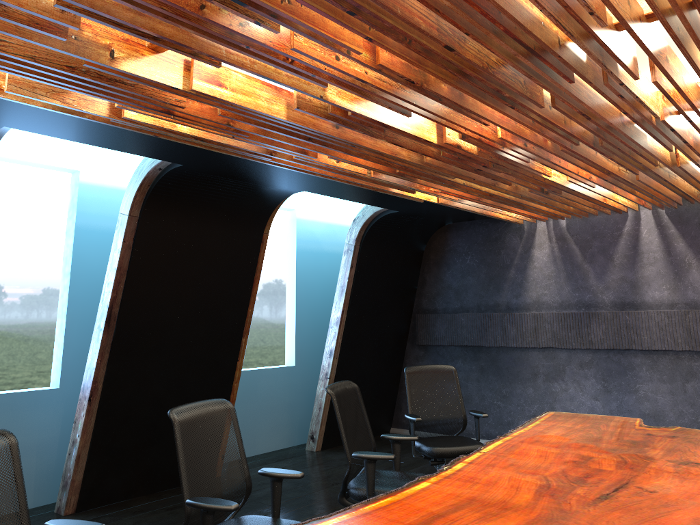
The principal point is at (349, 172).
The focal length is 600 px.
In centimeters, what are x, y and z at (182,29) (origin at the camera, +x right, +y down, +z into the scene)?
(-72, -62, 257)

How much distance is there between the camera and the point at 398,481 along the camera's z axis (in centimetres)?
421

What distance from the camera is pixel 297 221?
8.94 m

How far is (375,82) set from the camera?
128 inches

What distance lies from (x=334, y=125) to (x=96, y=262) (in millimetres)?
3757

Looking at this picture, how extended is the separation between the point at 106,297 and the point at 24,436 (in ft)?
5.14

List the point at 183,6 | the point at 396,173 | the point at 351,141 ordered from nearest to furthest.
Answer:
the point at 183,6
the point at 351,141
the point at 396,173

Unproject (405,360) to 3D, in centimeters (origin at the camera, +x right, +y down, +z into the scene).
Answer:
(85, 286, 913)

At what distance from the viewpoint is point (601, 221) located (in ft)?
25.0

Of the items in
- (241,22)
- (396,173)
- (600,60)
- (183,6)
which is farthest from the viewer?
(396,173)

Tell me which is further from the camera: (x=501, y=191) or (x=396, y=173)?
(x=501, y=191)

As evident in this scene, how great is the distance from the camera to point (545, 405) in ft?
25.2

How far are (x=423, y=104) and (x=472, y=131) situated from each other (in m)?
0.62

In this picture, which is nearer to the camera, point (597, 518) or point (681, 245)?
point (597, 518)

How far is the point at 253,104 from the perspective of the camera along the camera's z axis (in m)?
3.56

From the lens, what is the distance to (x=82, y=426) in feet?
17.8

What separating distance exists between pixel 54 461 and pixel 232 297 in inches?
89.4

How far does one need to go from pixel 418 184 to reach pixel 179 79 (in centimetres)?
311

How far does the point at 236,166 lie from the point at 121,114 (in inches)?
68.1

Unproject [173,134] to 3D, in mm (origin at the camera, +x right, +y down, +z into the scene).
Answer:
(-1182, -256, 4010)

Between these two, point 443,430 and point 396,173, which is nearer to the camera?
point 396,173

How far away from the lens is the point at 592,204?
703 centimetres

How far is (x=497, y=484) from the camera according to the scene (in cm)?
323
